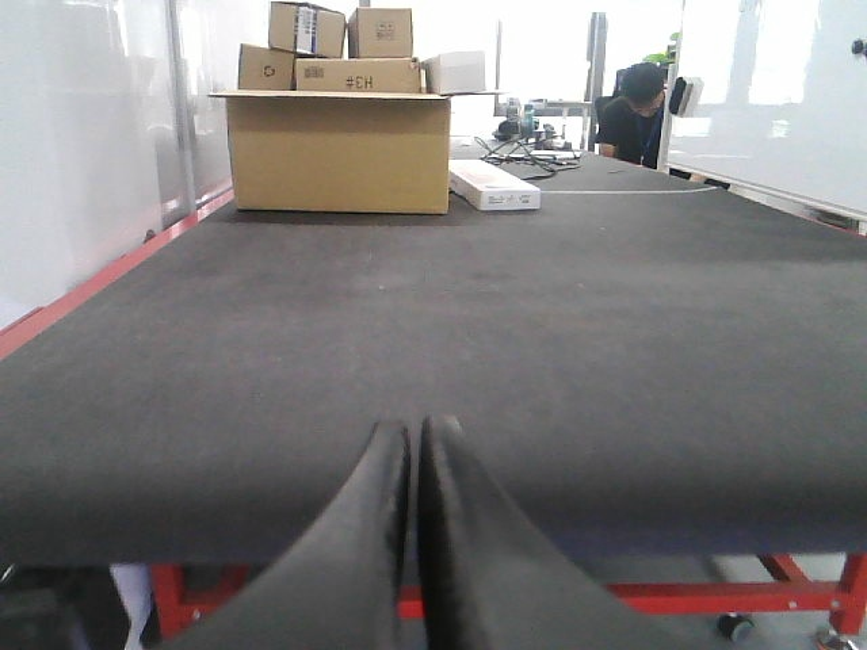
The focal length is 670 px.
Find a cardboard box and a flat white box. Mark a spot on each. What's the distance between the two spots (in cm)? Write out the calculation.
Cardboard box: pixel (340, 152), depth: about 136.0 cm
Flat white box: pixel (495, 187), depth: about 147.9 cm
Offset in the image plane: about 33.2 cm
Depth offset = 147.9 - 136.0 = 11.9 cm
Distance = sqrt(offset in the image plane^2 + depth offset^2) = sqrt(33.2^2 + 11.9^2) = 35.3 cm
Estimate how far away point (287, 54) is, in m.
1.353
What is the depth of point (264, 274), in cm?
95.7
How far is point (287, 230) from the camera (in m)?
1.237
